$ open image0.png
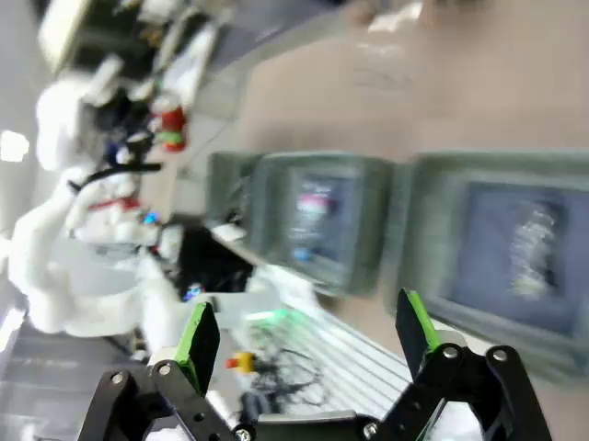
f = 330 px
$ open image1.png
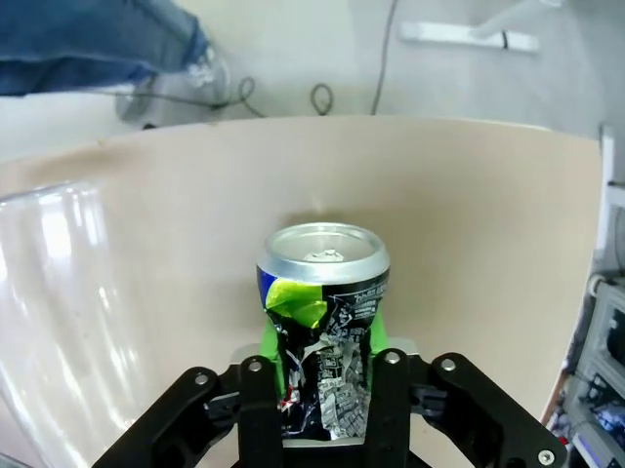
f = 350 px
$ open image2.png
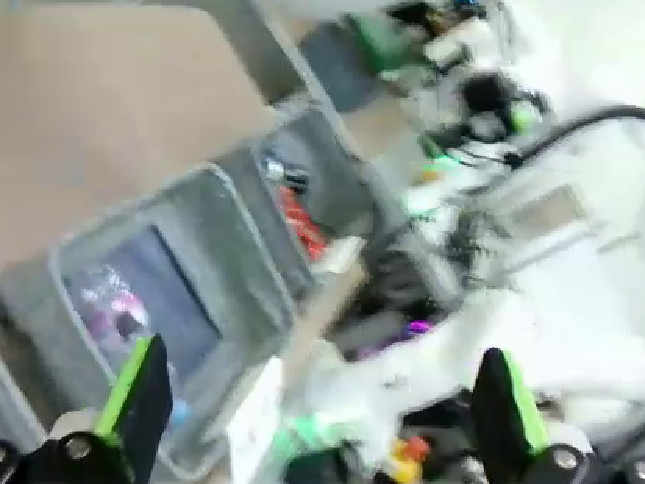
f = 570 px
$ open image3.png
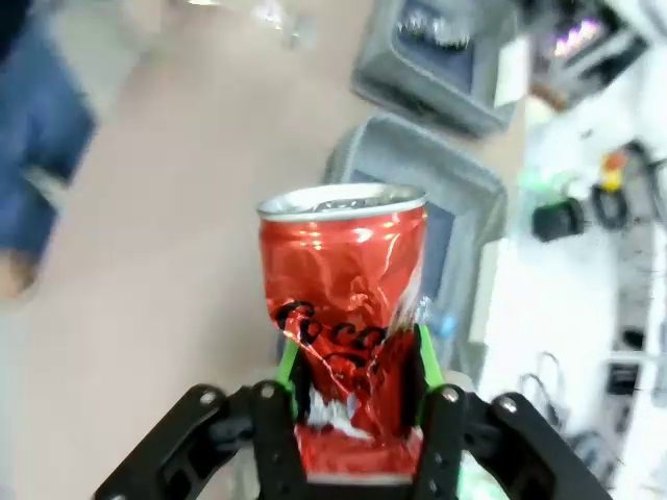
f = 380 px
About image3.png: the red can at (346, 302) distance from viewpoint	110mm.
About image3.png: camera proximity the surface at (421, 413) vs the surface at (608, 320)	The surface at (421, 413).
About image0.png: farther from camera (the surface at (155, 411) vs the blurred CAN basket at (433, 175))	The blurred CAN basket at (433, 175).
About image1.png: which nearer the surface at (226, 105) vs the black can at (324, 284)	The black can at (324, 284).
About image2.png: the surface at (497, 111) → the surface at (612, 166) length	2091mm.
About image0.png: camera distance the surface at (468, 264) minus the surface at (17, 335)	-2565mm.
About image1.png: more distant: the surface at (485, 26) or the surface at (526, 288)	The surface at (485, 26).
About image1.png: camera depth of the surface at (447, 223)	159mm.
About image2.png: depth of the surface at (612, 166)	2349mm.
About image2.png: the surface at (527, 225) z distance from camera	2390mm.
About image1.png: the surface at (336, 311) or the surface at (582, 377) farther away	The surface at (582, 377).
